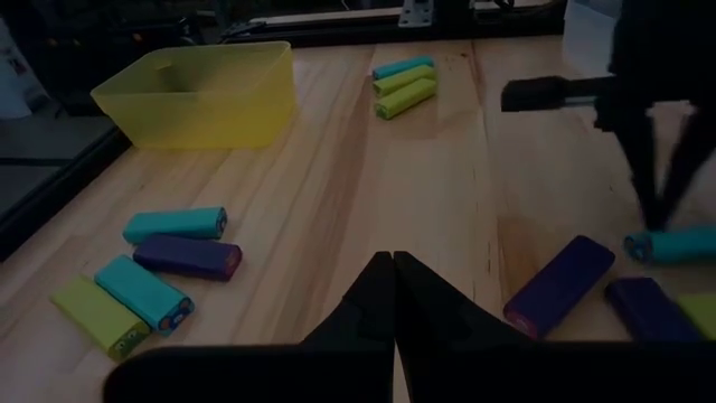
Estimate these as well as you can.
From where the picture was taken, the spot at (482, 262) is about 24.0 centimetres away.
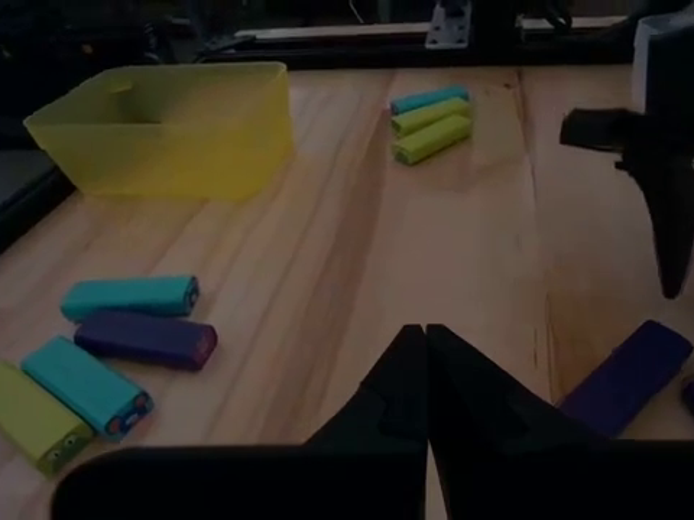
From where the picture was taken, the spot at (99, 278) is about 32.9 centimetres away.
